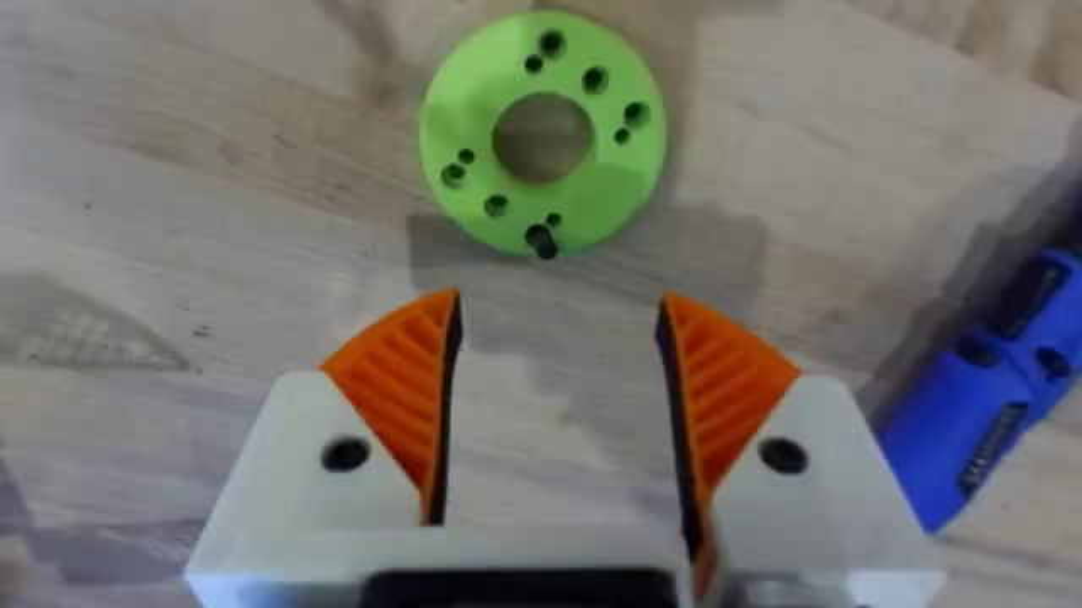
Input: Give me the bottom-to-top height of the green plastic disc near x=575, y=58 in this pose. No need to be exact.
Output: 20 mm
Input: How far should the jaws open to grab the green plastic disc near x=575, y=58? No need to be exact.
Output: 88 mm
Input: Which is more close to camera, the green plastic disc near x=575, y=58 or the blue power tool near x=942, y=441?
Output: the green plastic disc
